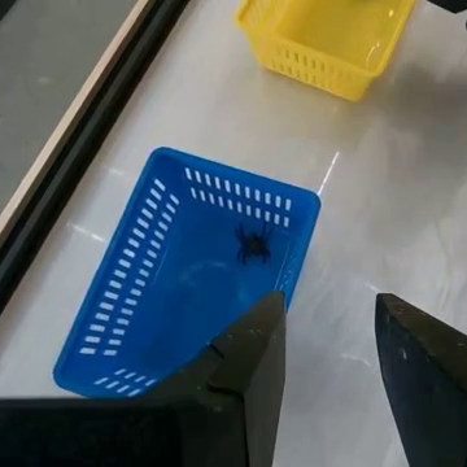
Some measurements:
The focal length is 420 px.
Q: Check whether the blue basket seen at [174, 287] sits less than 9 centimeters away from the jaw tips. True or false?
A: False.
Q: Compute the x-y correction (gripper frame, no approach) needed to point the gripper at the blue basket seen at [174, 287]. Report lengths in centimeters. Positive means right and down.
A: [-9.6, 8.0]
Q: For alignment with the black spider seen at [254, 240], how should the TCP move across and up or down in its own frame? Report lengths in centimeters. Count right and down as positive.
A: [-3.9, 5.0]
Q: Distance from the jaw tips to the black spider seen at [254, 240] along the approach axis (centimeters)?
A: 18.9
